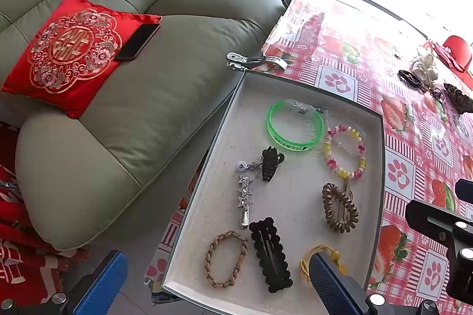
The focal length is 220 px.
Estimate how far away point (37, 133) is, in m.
0.42
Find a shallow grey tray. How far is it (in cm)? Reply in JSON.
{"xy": [236, 98], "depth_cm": 26.6}
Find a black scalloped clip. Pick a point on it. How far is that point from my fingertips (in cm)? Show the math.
Where the fingertips would meet: at (216, 245), depth ~ 13.1 cm
Black scalloped clip: at (269, 259), depth ~ 21.7 cm
Forward = object depth - fingertip depth = 21.7 - 13.1 = 8.6 cm
Right of the fingertips ~ 5.6 cm
Down from the fingertips ~ 4.0 cm
Total distance = sqrt(forward**2 + right**2 + down**2) = sqrt(8.6**2 + 5.6**2 + 4.0**2) = 11.0 cm
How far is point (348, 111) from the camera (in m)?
0.26
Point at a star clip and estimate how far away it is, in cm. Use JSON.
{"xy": [245, 196], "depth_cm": 24.3}
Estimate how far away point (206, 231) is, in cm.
24.0
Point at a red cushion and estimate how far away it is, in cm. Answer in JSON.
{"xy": [74, 52], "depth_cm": 42.2}
